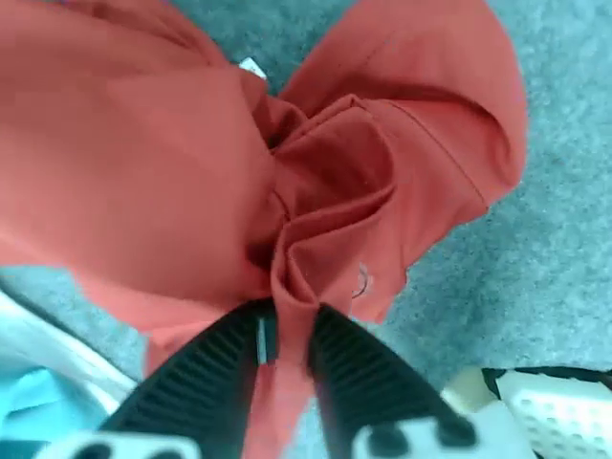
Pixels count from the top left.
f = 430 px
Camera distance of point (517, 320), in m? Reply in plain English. From the viewpoint of this photo, point (517, 320) is 0.204 metres away.
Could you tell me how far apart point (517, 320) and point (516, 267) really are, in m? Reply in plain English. Measured in 3D, the distance from point (517, 320) to point (516, 267) is 0.027 metres.
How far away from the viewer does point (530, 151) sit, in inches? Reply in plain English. Seen from the camera, point (530, 151) lies at a depth of 7.0 inches.
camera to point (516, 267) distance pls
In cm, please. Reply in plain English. Point (516, 267) has a depth from the camera of 19.6 centimetres.
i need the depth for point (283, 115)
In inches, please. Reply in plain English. The depth of point (283, 115) is 6.0 inches.
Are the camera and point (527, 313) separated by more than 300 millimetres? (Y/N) N.
